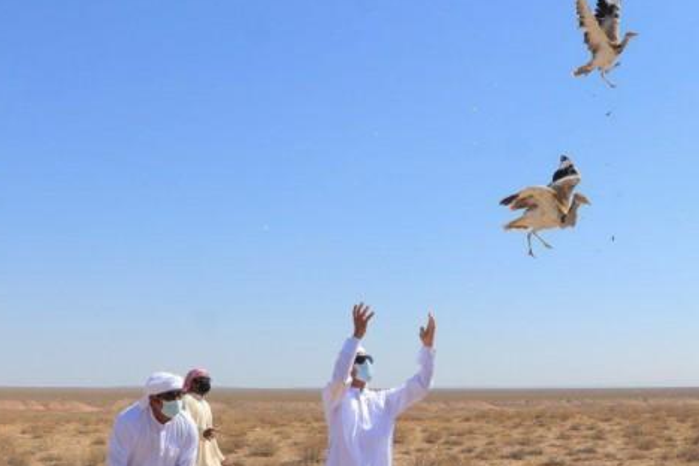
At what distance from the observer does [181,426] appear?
6511 millimetres

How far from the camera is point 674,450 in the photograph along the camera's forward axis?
20746 mm

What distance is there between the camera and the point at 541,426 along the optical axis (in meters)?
30.9

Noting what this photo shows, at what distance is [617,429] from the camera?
29261 millimetres

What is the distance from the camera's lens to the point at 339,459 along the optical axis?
19.4 ft

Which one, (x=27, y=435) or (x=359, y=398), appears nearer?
(x=359, y=398)

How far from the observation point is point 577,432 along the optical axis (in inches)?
1103

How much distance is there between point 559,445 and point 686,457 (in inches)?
179

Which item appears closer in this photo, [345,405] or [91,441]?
[345,405]

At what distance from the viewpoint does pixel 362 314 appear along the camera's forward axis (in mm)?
5916

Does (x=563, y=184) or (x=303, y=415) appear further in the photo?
(x=303, y=415)

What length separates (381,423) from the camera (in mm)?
6008

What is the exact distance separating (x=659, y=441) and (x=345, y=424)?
20.1 metres

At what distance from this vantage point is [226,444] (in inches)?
880

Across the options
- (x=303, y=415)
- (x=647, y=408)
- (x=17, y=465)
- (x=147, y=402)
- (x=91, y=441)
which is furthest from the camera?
(x=647, y=408)

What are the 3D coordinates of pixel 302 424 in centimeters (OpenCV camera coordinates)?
(-167, 691, 3138)

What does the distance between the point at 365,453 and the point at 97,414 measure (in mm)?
43576

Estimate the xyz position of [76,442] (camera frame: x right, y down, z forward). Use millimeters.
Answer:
(-7089, 5505, 23234)

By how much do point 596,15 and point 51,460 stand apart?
16.2m

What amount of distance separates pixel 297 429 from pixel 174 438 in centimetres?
2310

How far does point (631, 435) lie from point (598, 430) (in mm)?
1979

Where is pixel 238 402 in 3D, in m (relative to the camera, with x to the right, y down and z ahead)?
(-9.35, 14.41, 74.44)

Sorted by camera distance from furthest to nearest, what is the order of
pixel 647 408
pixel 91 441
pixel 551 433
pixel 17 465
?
pixel 647 408 > pixel 551 433 > pixel 91 441 > pixel 17 465
